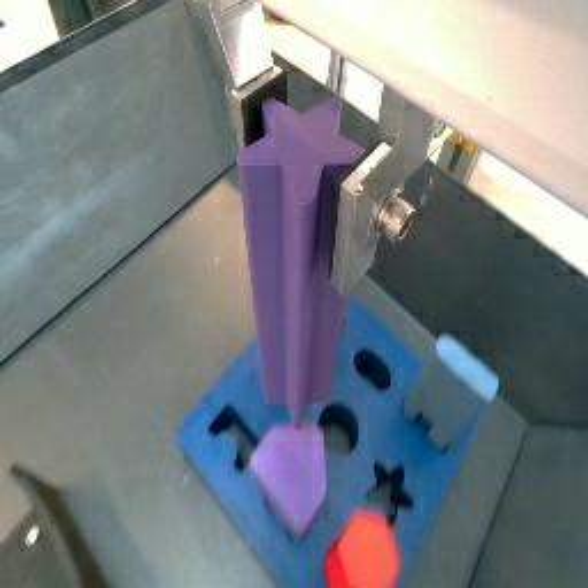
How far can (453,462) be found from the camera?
0.358 m

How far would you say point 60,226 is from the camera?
1.546ft

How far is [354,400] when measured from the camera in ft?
1.260

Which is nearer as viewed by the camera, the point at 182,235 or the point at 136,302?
the point at 136,302

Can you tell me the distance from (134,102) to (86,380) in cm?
30.0

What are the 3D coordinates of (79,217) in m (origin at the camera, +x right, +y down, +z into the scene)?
(-0.282, -0.078, 0.482)

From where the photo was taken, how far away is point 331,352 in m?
0.181

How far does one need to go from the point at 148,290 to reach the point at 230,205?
0.527 ft

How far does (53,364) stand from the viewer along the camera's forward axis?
0.447m

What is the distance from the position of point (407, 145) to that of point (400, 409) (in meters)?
0.317

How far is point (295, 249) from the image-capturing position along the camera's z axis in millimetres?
125

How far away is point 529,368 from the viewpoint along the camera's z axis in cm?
39.7

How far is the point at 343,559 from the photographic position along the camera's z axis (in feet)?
0.762

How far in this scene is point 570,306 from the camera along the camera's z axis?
34.0 centimetres

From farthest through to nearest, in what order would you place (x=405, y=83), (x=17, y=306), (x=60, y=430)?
(x=17, y=306)
(x=60, y=430)
(x=405, y=83)

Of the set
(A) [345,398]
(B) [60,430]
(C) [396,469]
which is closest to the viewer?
(C) [396,469]

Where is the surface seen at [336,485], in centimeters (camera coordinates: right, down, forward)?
(4.8, 14.0, 34.8)

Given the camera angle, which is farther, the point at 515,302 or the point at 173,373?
the point at 173,373

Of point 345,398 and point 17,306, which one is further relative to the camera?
point 17,306

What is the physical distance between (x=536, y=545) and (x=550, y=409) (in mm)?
119

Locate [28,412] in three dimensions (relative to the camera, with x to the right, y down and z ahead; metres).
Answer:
(-0.307, 0.105, 0.421)

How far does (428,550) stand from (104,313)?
0.446 metres

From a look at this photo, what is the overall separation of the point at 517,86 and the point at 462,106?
1.0 cm
